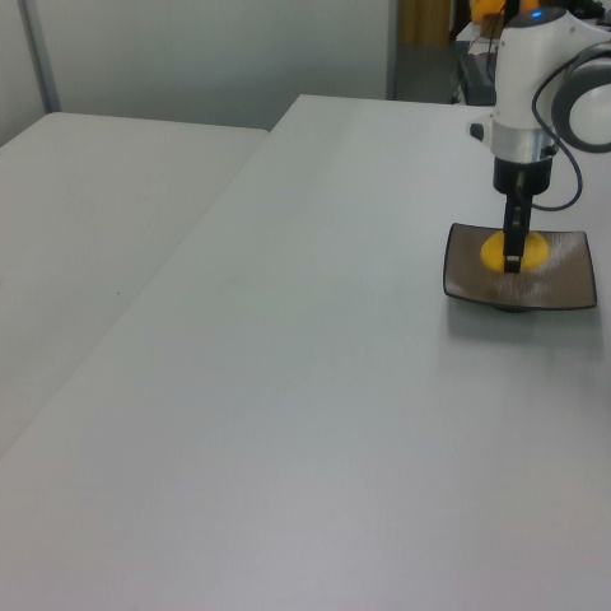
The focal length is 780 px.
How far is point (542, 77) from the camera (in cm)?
94.9
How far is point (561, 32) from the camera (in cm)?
92.6
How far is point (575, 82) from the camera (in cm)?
87.4
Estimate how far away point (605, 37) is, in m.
0.930
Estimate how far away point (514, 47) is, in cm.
94.5
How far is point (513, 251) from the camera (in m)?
1.086
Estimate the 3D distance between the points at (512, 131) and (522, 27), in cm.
13.0
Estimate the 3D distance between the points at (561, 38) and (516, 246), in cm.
28.4
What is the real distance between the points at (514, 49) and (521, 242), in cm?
26.2
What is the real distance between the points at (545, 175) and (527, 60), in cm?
16.9
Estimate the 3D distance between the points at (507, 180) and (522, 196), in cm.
3.1
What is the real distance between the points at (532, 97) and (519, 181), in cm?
12.1
